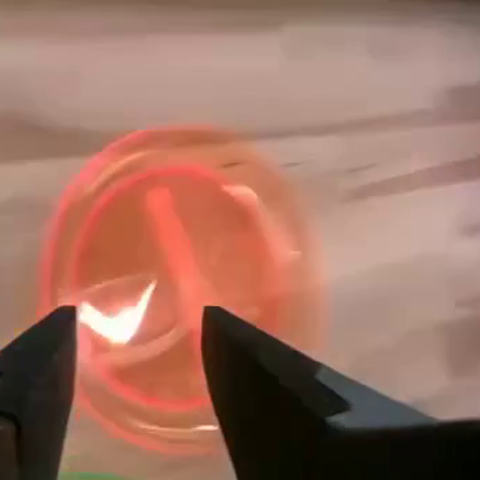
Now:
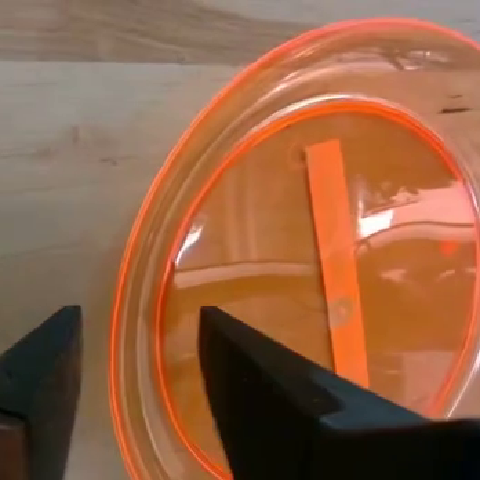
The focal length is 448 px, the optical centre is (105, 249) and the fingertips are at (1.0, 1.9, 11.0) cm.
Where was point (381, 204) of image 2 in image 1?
[200, 221]
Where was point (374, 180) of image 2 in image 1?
[192, 208]
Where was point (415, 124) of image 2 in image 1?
[209, 175]
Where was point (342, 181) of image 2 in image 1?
[174, 210]
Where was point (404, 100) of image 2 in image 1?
[199, 163]
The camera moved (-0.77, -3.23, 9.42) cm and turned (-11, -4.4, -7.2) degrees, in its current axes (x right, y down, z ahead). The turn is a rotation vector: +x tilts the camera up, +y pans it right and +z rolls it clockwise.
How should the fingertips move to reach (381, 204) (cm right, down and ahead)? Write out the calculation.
In image 1: (200, 221)
Lens distortion: small
Corrected for the turn = (200, 221) rotated by (11, 4.4, 7.2) degrees = (248, 146)
Disparity in x = 248 − 381 = -133 px
Pixels from centre = 248 − 105 = 143 px
Depth = (focal length × move right − pixels from centre × move ahead) / disparity = (448 × (-0.77) − 143 × 9.42) / (-133) = (-344.96 − 1347.06) / (-133) = -1692.02 / (-133) = 12.7 cm
Right of the camera = (x − centre x) × depth / focal length = (381 − 105) × 12.7 / 448 = 7.8 cm
Down from the camera = (y − centre y) × depth / focal length = (204 − 249) × 12.7 / 448 = -1.3 cm
From the fingertips = (right, down, depth) − fingertips = (7.8, -1.3, 12.7) − (1.0, 1.9, 11.0) = (6.8, -3.2, 1.7) cm
Between the fingers? no
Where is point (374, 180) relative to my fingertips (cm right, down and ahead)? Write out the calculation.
In image 1: (192, 208)
Lens distortion: small
Corrected for the turn = (192, 208) rotated by (11, 4.4, 7.2) degrees = (242, 131)
Disparity in x = 242 − 374 = -132 px
Pixels from centre = 242 − 105 = 137 px
Depth = (focal length × move right − pixels from centre × move ahead) / disparity = (448 × (-0.77) − 137 × 9.42) / (-132) = (-344.96 − 1290.54) / (-132) = -1635.5 / (-132) = 12.4 cm
Right of the camera = (x − centre x) × depth / focal length = (374 − 105) × 12.4 / 448 = 7.4 cm
Down from the camera = (y − centre y) × depth / focal length = (180 − 249) × 12.4 / 448 = -1.9 cm
From the fingertips = (right, down, depth) − fingertips = (7.4, -1.9, 12.4) − (1.0, 1.9, 11.0) = (6.4, -3.8, 1.4) cm
Between the fingers? no
